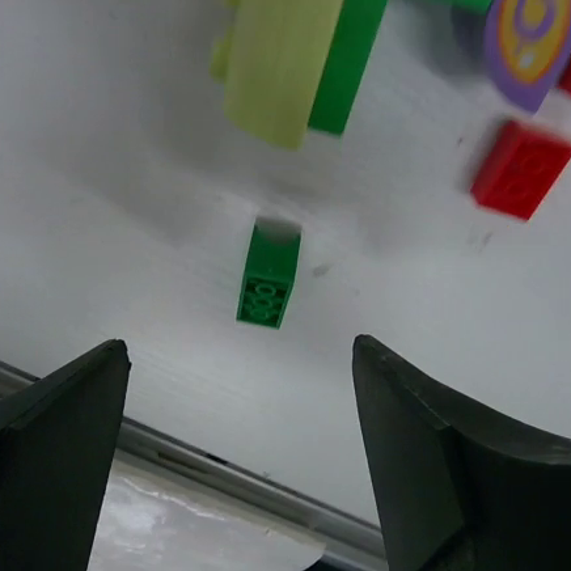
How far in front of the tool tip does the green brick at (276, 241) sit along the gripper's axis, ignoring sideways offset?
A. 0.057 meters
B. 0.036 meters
B
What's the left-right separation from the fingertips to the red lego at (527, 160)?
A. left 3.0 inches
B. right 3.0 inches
B
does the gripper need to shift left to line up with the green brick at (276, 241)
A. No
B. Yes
A
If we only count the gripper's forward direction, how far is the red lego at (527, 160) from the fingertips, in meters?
0.030 meters
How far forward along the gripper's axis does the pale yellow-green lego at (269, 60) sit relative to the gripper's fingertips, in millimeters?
13 millimeters
